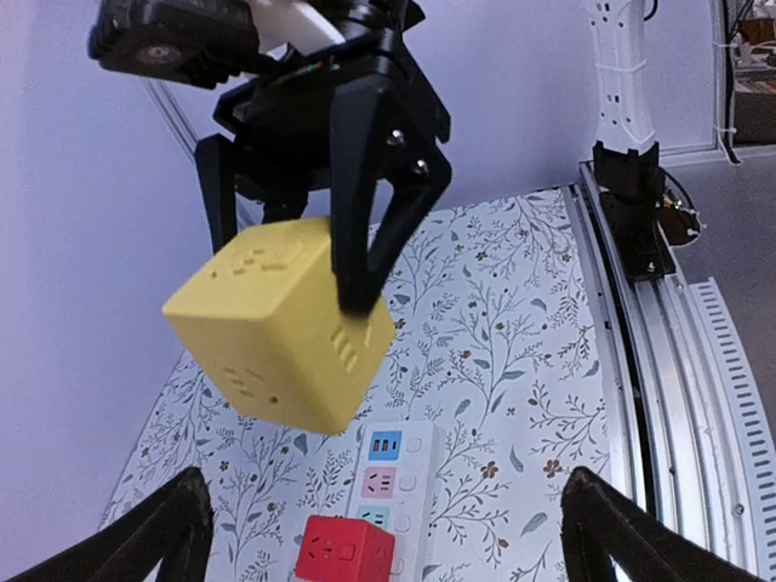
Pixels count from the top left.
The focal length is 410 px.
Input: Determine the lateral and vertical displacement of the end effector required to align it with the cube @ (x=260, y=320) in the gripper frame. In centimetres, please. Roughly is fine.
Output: 4 cm left and 3 cm up
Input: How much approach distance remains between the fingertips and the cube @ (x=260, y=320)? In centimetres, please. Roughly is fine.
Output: 4 cm
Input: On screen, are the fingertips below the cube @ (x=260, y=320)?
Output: yes
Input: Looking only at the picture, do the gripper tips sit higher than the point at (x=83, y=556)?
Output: yes
